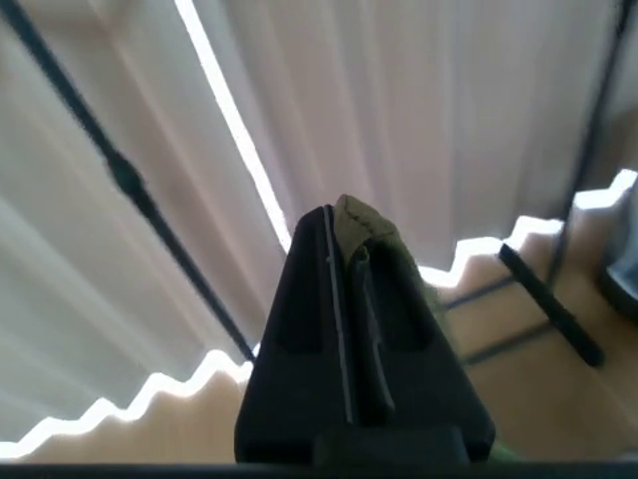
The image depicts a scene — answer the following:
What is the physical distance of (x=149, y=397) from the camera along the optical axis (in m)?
1.290

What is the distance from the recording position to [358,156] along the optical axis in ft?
2.921

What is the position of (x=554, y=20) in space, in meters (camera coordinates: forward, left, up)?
(0.844, -0.447, 0.416)

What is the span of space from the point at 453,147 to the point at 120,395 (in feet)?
3.753

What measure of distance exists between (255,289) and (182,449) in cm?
48.4

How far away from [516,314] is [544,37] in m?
0.677

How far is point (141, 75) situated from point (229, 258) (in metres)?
0.480

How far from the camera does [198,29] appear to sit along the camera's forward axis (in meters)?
0.608

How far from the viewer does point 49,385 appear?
3.681 ft

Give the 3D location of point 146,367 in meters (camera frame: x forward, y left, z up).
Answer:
(1.263, 0.508, -0.376)

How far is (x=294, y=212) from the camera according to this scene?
92.5cm

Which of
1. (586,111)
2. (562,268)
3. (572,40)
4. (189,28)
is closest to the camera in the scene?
(189,28)

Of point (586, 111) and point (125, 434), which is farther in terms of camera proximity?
point (125, 434)

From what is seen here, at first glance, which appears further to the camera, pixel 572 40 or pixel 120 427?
pixel 120 427

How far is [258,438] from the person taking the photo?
0.068 metres

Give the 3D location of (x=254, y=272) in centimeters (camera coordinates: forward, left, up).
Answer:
(109.9, 16.6, -8.1)

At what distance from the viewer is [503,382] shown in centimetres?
108.6

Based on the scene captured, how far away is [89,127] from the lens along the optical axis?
19.09 inches

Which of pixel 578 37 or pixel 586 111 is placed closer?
pixel 578 37

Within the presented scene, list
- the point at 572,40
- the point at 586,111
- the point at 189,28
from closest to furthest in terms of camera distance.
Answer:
the point at 189,28
the point at 572,40
the point at 586,111

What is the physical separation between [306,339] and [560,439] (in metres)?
1.132

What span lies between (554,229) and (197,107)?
110.2 centimetres

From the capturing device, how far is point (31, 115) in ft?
2.141
